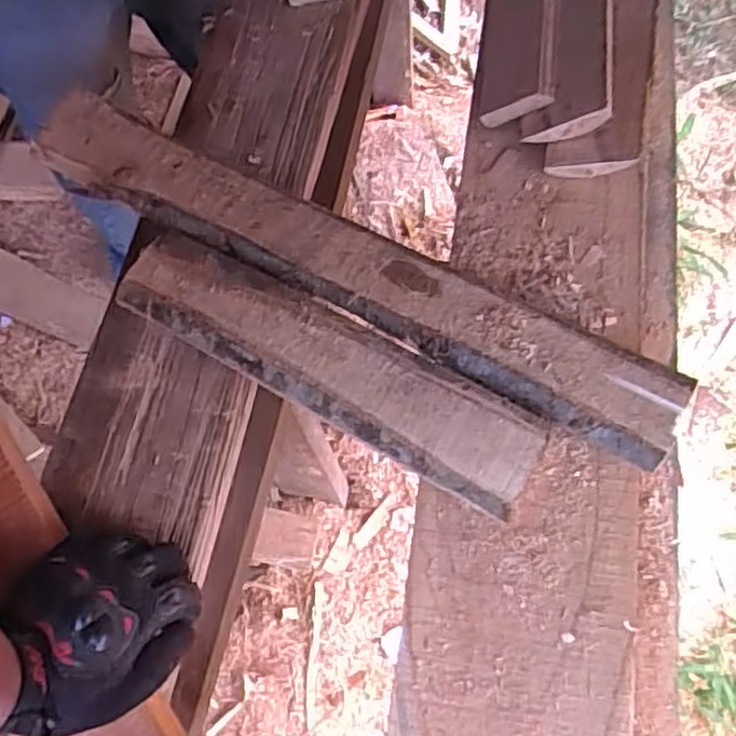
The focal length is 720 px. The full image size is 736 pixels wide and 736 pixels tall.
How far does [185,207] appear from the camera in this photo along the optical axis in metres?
0.673

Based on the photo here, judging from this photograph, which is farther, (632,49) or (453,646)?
(632,49)

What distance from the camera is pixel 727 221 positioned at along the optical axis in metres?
1.807

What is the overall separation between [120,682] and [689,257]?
1630mm

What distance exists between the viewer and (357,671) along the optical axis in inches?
47.93

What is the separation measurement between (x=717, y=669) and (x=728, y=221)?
1.064 metres

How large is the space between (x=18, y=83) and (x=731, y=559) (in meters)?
1.671

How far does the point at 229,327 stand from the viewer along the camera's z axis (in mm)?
616

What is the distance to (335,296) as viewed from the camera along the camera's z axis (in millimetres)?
631

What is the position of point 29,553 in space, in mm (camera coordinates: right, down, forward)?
(-252, 138, 536)

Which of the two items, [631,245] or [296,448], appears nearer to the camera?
[631,245]

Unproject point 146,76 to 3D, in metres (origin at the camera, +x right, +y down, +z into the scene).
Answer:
(-0.479, -0.630, 1.551)

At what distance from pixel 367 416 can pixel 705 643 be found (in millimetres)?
1355

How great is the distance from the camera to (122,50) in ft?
3.040

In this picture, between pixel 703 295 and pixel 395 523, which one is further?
pixel 703 295

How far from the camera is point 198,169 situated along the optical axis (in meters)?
0.683

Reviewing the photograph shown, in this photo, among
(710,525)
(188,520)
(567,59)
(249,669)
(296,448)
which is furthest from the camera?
(710,525)

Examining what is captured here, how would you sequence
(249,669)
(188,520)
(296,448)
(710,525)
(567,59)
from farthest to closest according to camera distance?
(710,525) > (249,669) > (296,448) > (567,59) > (188,520)

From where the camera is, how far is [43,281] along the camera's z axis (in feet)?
4.615

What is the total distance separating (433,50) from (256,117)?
3.534ft

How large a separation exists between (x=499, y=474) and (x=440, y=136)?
1.063 m

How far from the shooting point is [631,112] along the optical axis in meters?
0.635

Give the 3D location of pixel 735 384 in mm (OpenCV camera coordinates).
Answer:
(877, 40, 1715)
